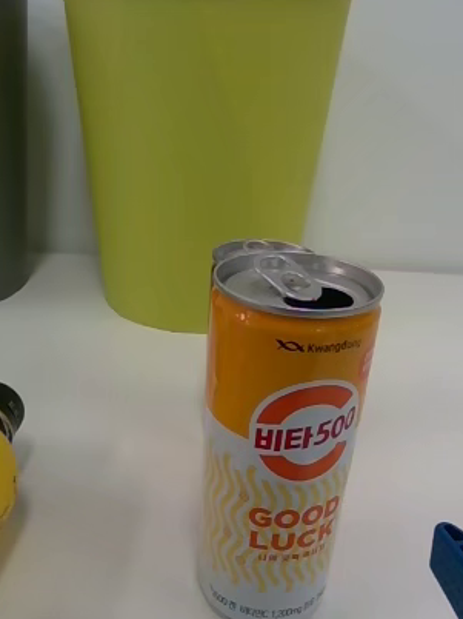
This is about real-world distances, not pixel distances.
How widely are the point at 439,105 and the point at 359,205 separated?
108mm

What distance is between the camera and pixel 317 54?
0.40 m

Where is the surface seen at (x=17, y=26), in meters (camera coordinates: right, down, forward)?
(-0.151, -0.198, 0.439)

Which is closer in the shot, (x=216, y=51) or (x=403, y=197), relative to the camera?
(x=216, y=51)

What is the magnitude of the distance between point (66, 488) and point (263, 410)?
152mm

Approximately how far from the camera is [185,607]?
22.5 centimetres

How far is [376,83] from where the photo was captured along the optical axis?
1.807 ft

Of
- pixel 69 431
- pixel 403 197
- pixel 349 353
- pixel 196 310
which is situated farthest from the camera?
pixel 403 197

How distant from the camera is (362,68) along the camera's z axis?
0.55 m

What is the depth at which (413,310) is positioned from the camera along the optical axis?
524 millimetres

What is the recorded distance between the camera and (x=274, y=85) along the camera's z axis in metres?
0.39

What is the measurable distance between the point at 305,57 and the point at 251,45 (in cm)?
4.1

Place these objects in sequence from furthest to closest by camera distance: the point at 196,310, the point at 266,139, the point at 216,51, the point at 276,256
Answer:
the point at 196,310
the point at 266,139
the point at 216,51
the point at 276,256

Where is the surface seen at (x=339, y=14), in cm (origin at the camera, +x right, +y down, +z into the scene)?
(6.8, -18.5, 40.2)

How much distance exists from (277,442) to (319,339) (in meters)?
0.04

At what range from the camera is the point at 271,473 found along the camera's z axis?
0.18 metres

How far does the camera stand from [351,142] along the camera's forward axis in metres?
0.57

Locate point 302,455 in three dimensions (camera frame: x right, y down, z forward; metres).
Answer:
(0.022, 0.045, 0.182)

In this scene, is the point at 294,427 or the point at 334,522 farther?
the point at 334,522

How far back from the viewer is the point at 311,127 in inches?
16.92

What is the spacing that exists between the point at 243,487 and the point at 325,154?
442mm

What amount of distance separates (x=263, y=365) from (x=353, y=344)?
0.03m

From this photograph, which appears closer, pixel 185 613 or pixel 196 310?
pixel 185 613
